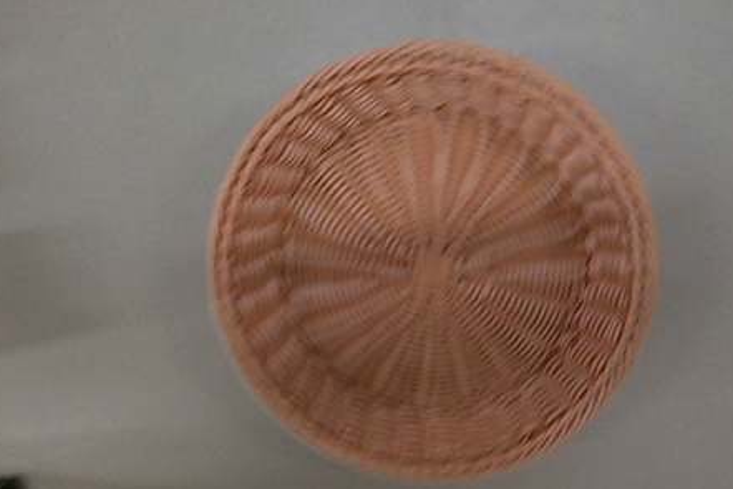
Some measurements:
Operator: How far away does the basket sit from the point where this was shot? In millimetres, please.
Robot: 454
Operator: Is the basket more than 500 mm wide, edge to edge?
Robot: no
